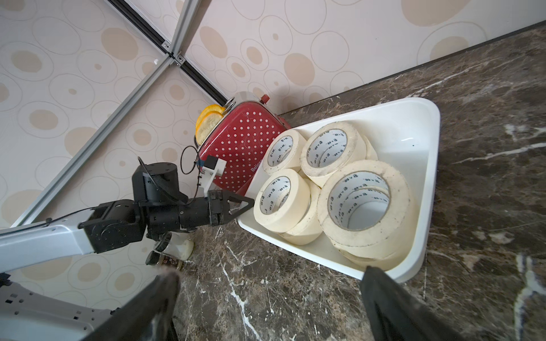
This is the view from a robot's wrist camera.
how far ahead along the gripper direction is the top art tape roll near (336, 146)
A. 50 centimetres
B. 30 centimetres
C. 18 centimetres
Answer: B.
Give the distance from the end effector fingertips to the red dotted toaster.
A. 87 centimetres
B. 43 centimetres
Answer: B.
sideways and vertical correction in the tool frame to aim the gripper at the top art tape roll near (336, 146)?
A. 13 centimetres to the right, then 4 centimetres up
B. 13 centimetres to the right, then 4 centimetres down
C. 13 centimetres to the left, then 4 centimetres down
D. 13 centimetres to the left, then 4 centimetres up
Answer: B.
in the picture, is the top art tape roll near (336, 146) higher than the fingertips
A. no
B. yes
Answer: B.
